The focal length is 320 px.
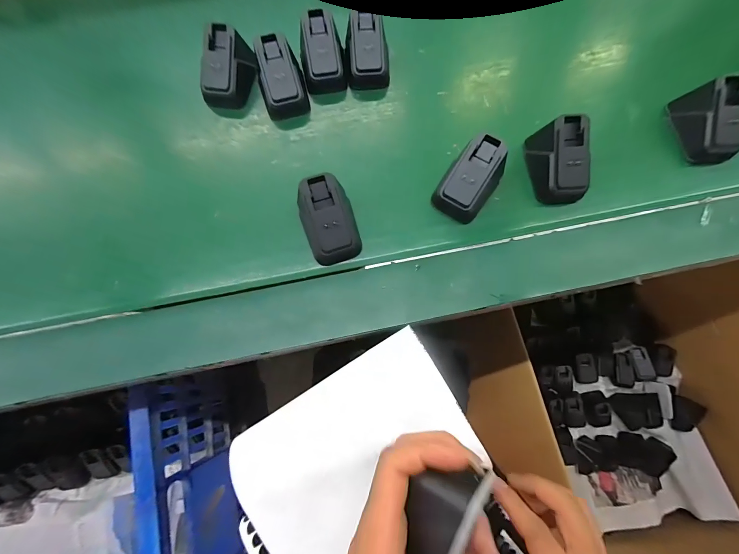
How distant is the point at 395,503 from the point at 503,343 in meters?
0.471

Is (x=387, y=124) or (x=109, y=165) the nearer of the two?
(x=387, y=124)

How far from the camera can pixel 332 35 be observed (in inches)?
11.99

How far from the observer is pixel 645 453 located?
632 millimetres

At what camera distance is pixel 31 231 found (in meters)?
0.946

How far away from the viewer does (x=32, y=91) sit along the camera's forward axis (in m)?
0.823

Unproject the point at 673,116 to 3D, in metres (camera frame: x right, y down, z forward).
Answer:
(0.293, -0.155, 0.305)

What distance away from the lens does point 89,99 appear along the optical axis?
3.460 feet

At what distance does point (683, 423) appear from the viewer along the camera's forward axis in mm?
633

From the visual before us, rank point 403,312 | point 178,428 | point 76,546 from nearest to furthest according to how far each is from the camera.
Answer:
1. point 403,312
2. point 178,428
3. point 76,546

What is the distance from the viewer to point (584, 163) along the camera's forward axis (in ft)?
0.872

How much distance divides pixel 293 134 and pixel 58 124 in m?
1.075

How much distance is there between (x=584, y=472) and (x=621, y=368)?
218 millimetres

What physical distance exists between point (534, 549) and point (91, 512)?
0.618m

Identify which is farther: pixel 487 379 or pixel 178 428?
pixel 487 379

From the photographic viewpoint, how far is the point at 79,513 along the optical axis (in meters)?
0.478

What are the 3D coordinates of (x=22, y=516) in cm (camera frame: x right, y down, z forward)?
(-53.1, 36.6, 48.5)

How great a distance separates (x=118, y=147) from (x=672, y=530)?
185.4cm

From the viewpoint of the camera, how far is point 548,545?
9.12 inches

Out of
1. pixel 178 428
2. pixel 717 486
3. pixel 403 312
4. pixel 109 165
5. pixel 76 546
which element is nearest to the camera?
pixel 403 312

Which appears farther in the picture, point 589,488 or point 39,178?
point 39,178

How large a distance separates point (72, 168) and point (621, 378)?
5.377 ft

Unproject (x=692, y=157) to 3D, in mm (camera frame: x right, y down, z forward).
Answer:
(301, -111, 295)
